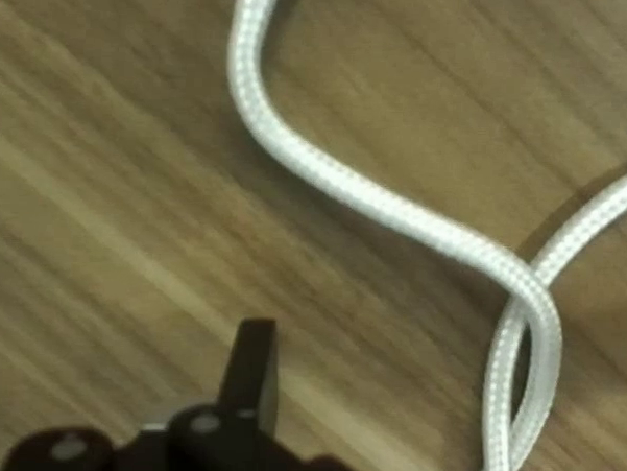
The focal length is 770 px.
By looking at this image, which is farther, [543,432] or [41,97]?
[543,432]

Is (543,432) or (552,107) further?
(543,432)

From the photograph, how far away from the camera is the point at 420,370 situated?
171 millimetres

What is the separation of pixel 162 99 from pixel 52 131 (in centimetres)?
2.3

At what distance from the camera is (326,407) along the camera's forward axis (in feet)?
0.572

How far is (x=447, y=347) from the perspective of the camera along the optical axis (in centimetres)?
16.9

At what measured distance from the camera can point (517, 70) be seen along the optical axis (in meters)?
0.150

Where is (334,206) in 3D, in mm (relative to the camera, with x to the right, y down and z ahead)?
(4, -6, 160)

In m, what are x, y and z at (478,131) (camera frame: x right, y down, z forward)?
(0.033, -0.021, 0.154)

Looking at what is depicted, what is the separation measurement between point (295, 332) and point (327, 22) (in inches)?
2.60

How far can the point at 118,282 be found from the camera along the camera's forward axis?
6.52 inches

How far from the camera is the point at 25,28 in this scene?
150 millimetres

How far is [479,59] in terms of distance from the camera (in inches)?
5.88

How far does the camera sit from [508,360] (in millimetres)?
164

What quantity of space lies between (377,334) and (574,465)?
58 millimetres

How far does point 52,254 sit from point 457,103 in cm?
9.0

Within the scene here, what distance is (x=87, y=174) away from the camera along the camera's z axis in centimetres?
15.8

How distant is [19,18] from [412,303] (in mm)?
98

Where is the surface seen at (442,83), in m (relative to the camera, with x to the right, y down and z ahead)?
(0.026, -0.030, 0.151)
